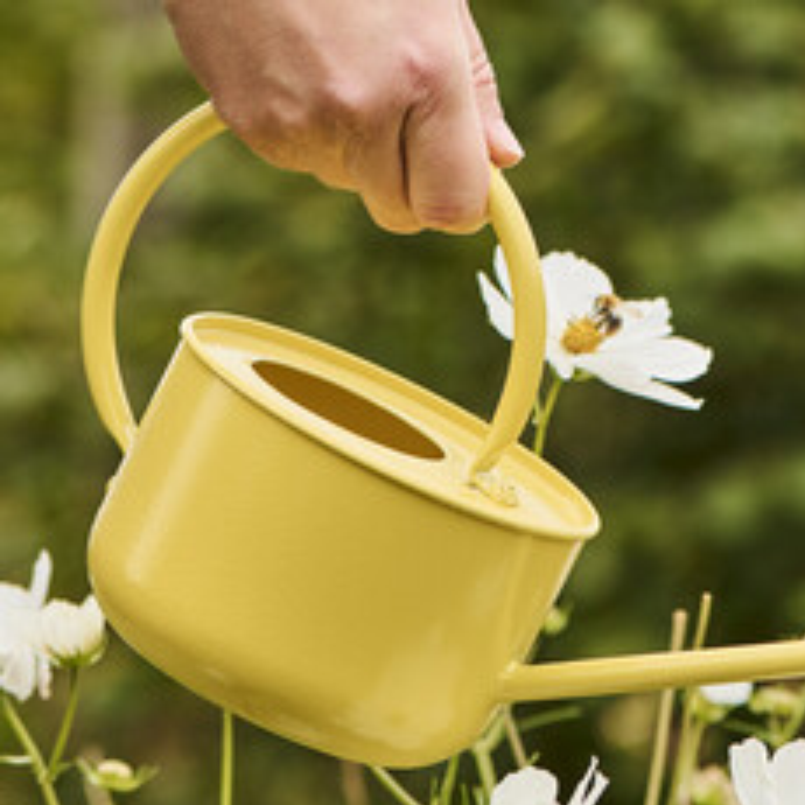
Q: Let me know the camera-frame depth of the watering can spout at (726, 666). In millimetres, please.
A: 1023
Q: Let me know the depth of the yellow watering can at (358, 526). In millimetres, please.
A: 1043
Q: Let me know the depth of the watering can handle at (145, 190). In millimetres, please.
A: 1102
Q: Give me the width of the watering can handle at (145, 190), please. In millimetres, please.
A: 137
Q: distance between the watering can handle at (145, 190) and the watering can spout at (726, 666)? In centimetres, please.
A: 24.0
